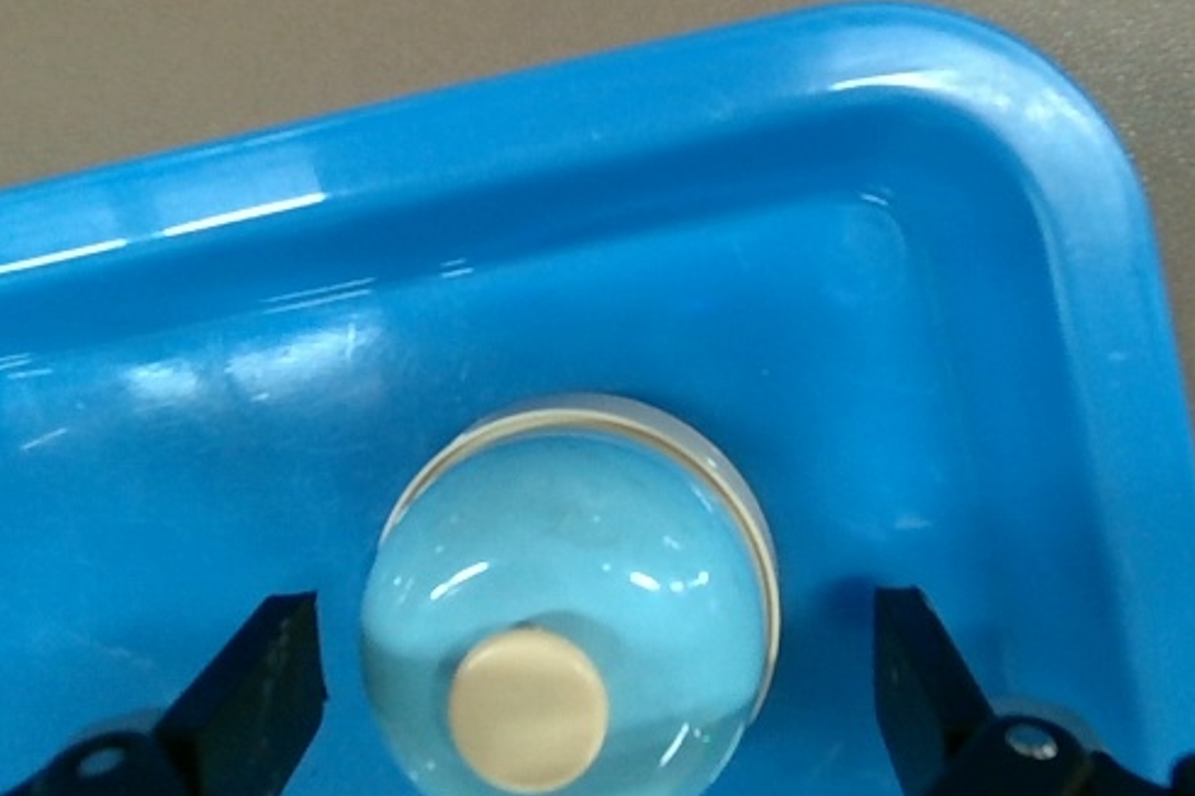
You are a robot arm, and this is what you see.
Query: Is the cream button at (531, 699) or the tray at (843, 234) the nearer one? Tell me briefly.
Result: That's the cream button.
Query: Would a 4 centimetres slot accommodate the cream button at (531, 699) widthwise? (yes/no)
Result: yes
